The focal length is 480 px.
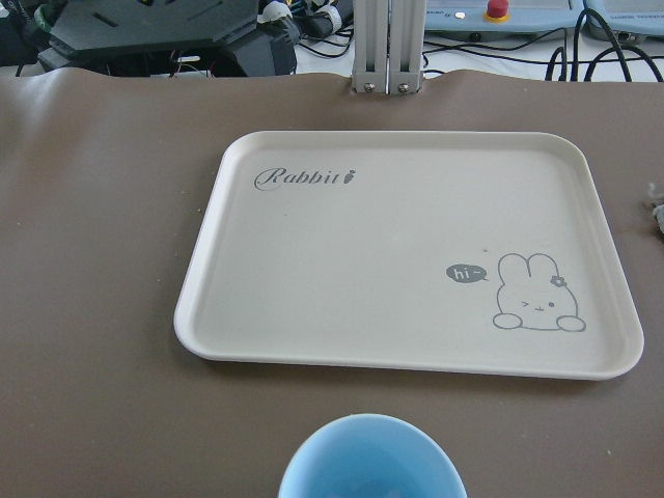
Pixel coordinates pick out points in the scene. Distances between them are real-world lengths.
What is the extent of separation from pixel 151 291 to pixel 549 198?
1.047 feet

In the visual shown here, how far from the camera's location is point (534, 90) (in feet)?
1.54

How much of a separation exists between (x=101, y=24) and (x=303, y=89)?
271mm

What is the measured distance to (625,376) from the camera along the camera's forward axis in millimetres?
299

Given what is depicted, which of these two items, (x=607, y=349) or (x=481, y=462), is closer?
(x=481, y=462)

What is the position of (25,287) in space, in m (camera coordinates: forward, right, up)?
(0.368, -0.237, -0.031)

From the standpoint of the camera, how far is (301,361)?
31.1cm

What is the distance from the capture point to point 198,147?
1.482ft

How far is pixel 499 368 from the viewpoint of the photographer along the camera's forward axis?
0.30 meters

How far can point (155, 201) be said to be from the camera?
1.359ft

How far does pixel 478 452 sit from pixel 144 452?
0.20 meters

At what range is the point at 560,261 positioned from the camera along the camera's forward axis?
0.35m

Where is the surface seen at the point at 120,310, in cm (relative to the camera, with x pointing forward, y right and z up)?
(35.0, -15.5, -4.6)

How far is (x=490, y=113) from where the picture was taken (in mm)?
454

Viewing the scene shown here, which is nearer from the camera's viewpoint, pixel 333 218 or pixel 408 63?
pixel 333 218

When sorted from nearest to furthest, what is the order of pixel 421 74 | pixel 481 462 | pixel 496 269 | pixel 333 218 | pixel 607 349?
pixel 481 462 < pixel 607 349 < pixel 496 269 < pixel 333 218 < pixel 421 74

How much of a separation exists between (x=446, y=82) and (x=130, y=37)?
0.35 meters

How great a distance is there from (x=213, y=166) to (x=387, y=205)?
0.16m

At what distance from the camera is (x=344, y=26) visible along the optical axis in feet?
2.42

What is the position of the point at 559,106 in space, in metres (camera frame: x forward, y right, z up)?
(0.455, 0.215, 0.134)

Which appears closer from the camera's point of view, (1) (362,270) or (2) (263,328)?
(2) (263,328)

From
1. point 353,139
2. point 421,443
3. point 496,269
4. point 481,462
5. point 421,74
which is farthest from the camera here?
point 421,74

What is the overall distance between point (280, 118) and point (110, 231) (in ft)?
0.62
